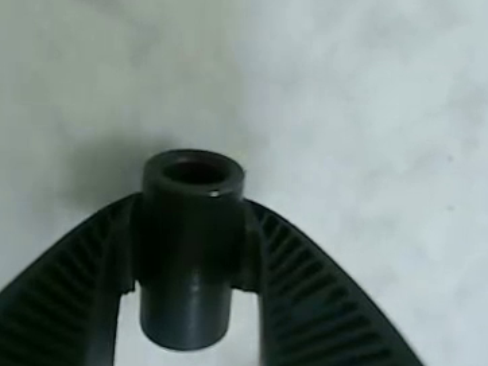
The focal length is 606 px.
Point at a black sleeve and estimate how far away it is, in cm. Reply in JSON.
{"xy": [193, 256], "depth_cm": 11.8}
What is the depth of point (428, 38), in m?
0.13
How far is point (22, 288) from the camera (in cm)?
9.9
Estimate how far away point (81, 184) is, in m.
0.13
